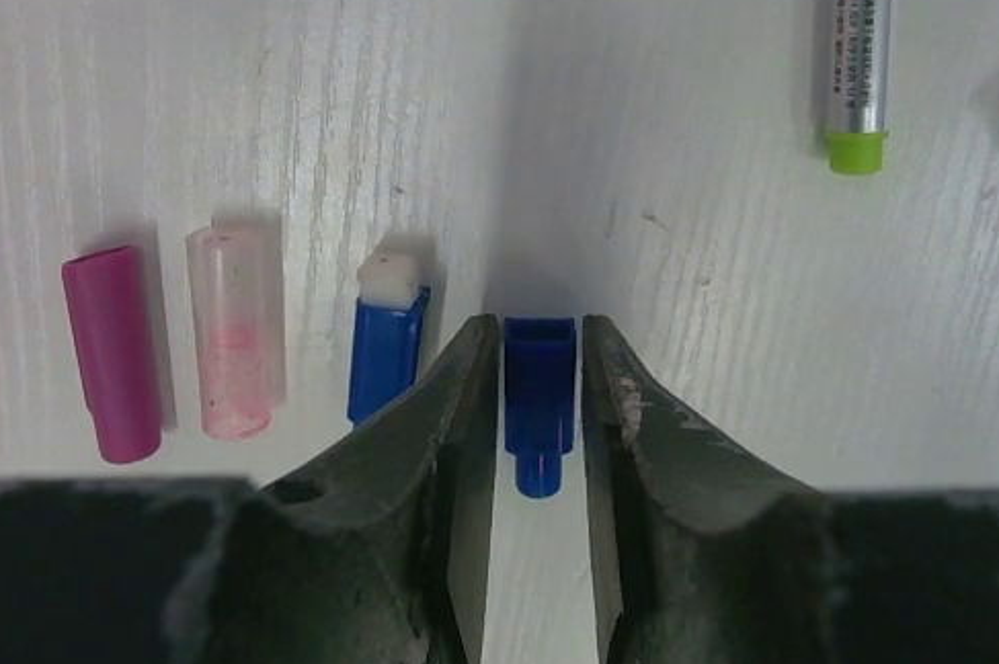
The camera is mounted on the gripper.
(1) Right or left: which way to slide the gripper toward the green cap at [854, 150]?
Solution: Right
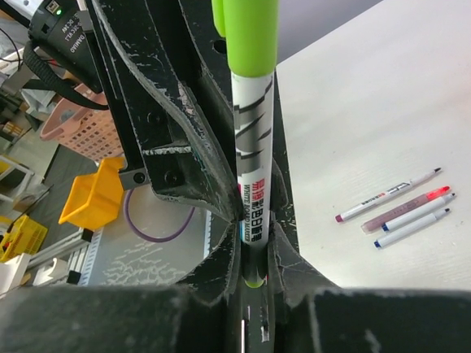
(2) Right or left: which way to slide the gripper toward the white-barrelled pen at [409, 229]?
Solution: Right
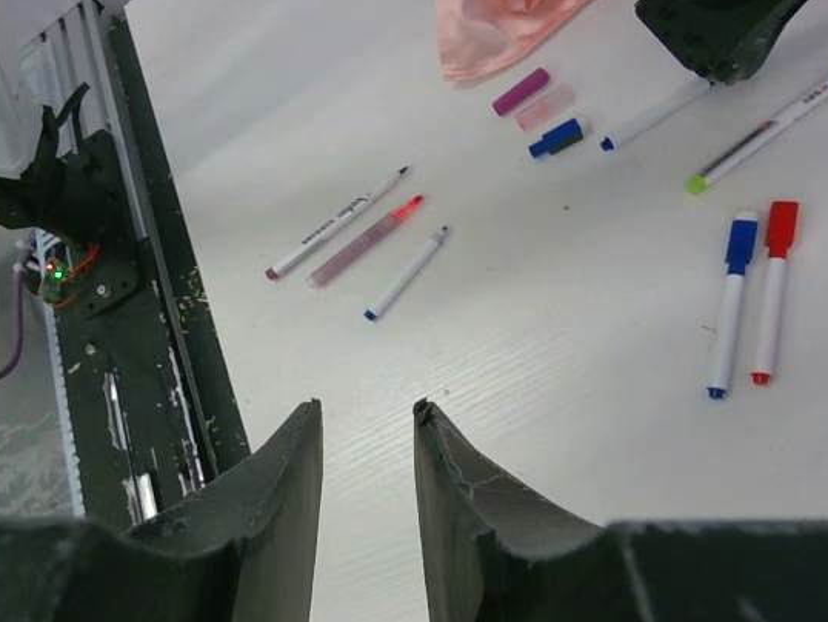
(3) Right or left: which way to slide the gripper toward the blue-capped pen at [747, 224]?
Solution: Right
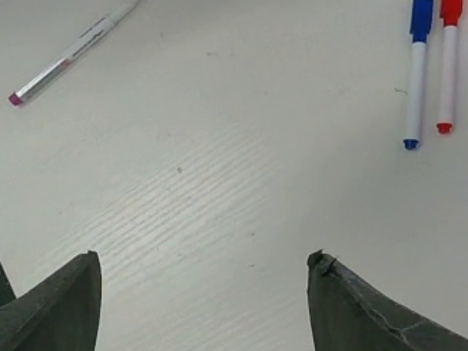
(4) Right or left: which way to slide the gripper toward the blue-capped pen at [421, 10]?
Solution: Right
